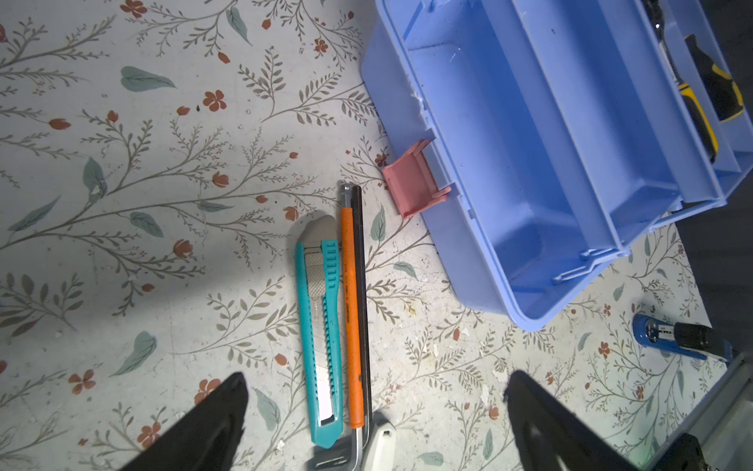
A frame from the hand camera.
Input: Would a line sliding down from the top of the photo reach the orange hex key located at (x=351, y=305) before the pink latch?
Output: no
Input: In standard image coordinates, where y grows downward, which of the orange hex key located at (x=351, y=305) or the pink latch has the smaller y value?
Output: the pink latch
